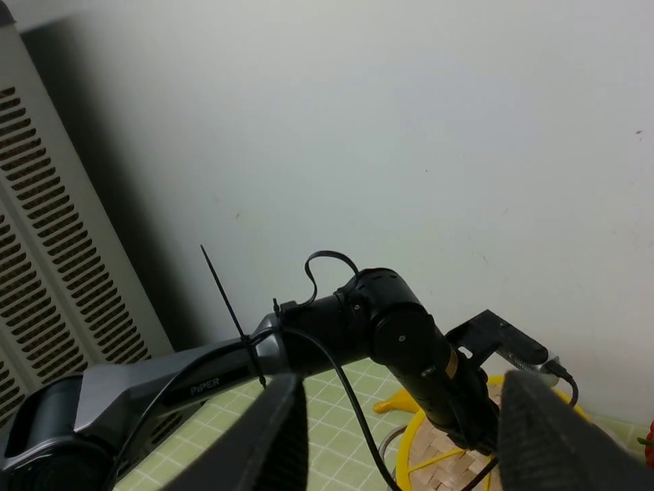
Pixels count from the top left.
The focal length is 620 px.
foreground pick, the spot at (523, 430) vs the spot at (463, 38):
spot at (523, 430)
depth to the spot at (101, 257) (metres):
1.122
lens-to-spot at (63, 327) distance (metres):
1.076
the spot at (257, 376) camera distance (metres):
0.473
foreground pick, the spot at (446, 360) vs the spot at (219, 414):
spot at (446, 360)
